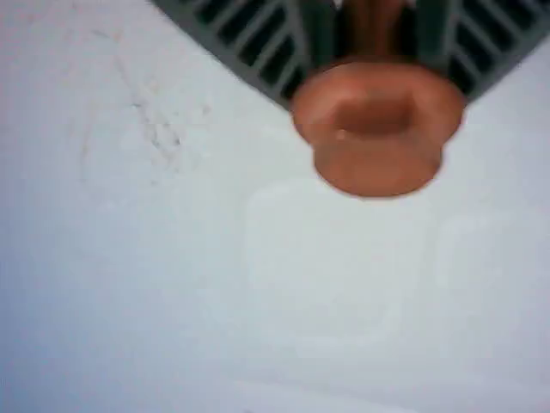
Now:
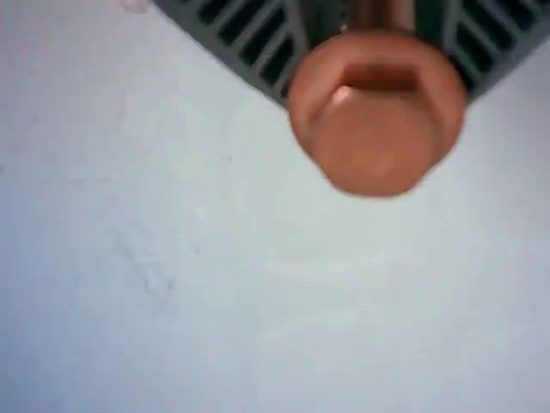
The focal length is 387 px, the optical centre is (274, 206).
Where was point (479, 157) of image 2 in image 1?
[481, 243]
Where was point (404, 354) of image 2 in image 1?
out of view
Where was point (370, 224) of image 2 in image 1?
[369, 293]
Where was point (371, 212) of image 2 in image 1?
[371, 281]
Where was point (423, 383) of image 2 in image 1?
out of view
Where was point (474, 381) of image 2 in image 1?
out of view
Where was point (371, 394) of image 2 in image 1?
out of view
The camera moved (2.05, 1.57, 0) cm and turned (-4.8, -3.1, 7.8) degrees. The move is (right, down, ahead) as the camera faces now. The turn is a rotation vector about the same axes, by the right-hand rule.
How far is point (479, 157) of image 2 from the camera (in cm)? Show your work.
In image 1: (481, 243)
Lens distortion: small
With the camera's turn undone = (481, 243) rotated by (4.8, 3.1, -7.8) degrees = (509, 181)
Shift in x = 509 - 479 = 30 px
Pixels from centre = 509 - 274 = 235 px
Depth = (focal length × move right - pixels from centre × move ahead) / shift = (387 × 2.05 - 235 × 0) / 30 = (793.35 - 0) / 30 = 793.35 / 30 = 26.4 cm
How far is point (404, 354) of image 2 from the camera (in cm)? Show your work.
In image 1: out of view, so can't triangulate
Depth by eye ≈ 27.0 cm
